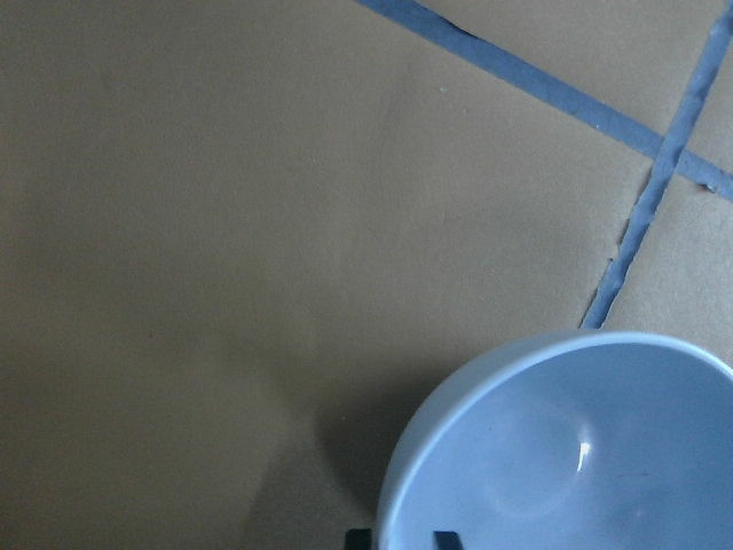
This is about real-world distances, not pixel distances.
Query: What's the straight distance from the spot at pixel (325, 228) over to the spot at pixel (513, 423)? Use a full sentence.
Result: Going straight from the spot at pixel (325, 228) to the spot at pixel (513, 423) covers 0.102 m.
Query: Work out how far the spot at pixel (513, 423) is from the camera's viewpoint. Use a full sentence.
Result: The camera is separated from the spot at pixel (513, 423) by 0.202 m.
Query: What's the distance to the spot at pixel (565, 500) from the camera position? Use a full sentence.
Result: From where the picture was taken, the spot at pixel (565, 500) is about 0.210 m away.
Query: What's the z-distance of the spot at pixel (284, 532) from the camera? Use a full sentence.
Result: The camera is separated from the spot at pixel (284, 532) by 0.204 m.
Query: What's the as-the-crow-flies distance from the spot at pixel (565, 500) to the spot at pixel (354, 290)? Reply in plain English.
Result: Straight-line distance, the spot at pixel (565, 500) to the spot at pixel (354, 290): 0.118 m.
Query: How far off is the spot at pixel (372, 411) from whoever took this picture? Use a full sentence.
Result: Judging by eye, the spot at pixel (372, 411) is 0.204 m from the camera.
